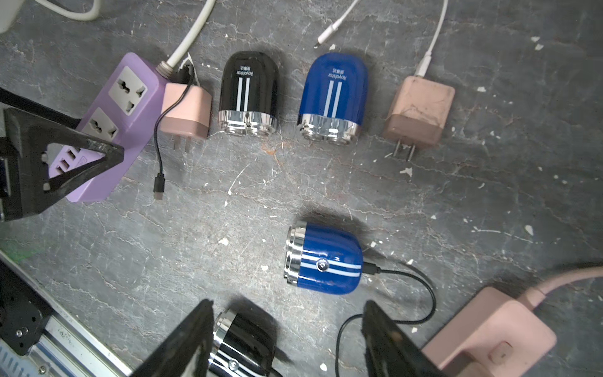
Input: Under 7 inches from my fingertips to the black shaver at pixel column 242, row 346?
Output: Yes.
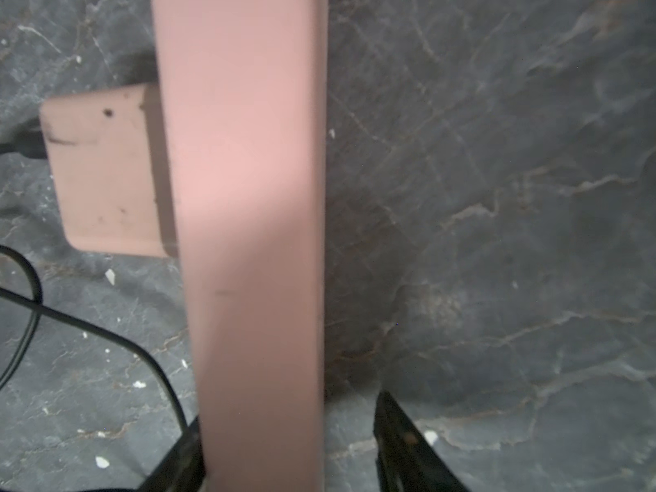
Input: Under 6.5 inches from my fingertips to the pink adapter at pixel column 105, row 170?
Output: Yes.
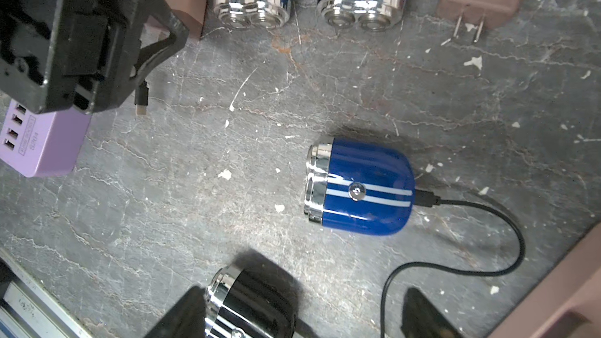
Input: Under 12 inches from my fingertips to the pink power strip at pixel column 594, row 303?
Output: Yes.
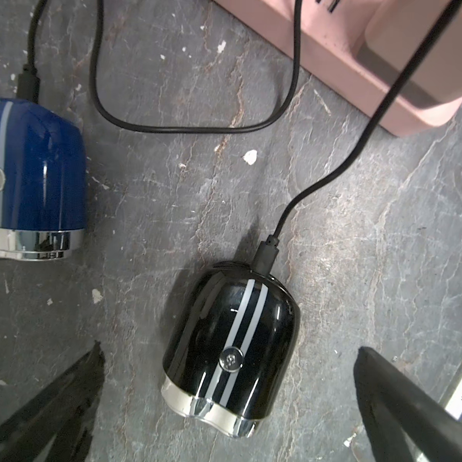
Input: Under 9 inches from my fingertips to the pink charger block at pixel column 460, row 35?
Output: Yes.
